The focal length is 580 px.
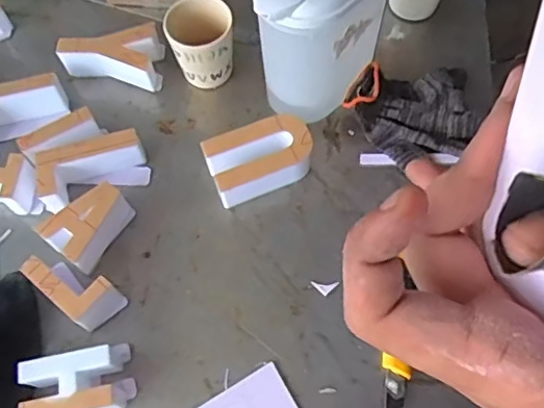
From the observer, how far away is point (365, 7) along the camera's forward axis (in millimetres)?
546

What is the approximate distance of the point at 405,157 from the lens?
63.9cm

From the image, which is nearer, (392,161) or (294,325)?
(294,325)

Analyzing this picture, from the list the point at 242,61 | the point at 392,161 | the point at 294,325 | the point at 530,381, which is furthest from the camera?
the point at 242,61

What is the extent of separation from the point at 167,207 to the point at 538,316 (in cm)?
50.1

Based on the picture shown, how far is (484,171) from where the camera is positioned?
179 millimetres

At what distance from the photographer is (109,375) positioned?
0.55 m

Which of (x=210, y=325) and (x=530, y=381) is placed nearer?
(x=530, y=381)

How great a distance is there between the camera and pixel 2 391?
0.51m

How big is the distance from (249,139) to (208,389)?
258 millimetres

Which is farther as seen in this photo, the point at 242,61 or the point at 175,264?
the point at 242,61

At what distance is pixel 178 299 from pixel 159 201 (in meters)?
0.12

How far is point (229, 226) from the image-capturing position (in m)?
0.62

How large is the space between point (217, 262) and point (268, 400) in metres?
0.15

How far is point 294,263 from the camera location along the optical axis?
1.973 ft

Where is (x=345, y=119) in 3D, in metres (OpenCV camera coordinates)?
(0.085, -0.098, 0.670)

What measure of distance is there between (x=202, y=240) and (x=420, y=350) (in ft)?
1.53

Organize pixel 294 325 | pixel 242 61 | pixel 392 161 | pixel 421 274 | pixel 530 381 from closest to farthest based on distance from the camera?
pixel 530 381
pixel 421 274
pixel 294 325
pixel 392 161
pixel 242 61

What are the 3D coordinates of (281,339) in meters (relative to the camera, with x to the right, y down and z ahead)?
(0.009, 0.132, 0.565)

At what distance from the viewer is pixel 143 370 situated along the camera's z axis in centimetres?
56.1

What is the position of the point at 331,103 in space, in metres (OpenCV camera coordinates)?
(0.067, -0.113, 0.653)

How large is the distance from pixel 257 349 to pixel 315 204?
0.546ft

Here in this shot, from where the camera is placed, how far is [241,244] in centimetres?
61.1
